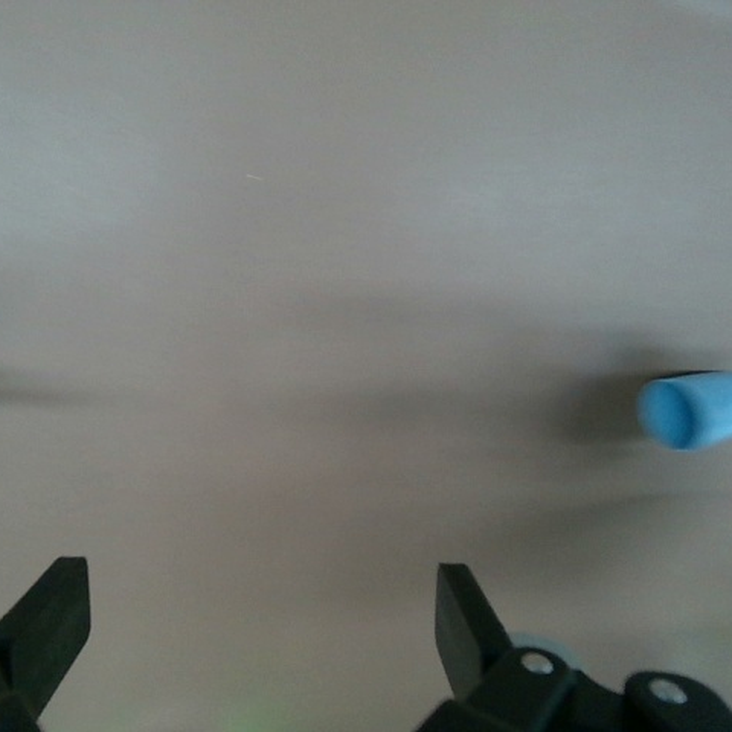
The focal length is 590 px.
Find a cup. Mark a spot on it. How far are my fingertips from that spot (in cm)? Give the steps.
Where the fingertips would meet: at (263, 596), depth ≈ 16.4 cm
Cup: at (709, 412), depth ≈ 58.4 cm
Ahead = object depth - fingertip depth = 58.4 - 16.4 = 42.0 cm
Right of the fingertips ≈ 41.9 cm
Down from the fingertips ≈ -2.2 cm
Total distance = √(ahead² + right² + down²) = √(42.0² + 41.9² + (-2.2)²) = 59.4 cm
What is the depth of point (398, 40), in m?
0.53
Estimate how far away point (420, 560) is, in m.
0.66
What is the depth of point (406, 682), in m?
0.69
